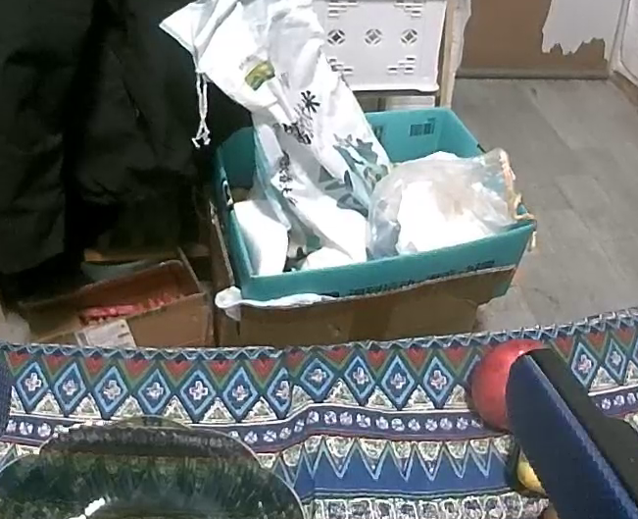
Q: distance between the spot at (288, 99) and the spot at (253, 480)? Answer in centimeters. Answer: 43.3 cm
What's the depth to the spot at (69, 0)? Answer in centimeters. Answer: 51.4 cm
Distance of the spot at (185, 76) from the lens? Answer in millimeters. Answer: 629 mm
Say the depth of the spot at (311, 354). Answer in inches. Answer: 19.8 in
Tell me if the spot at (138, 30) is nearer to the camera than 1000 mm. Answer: yes
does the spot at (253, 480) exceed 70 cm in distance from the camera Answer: no
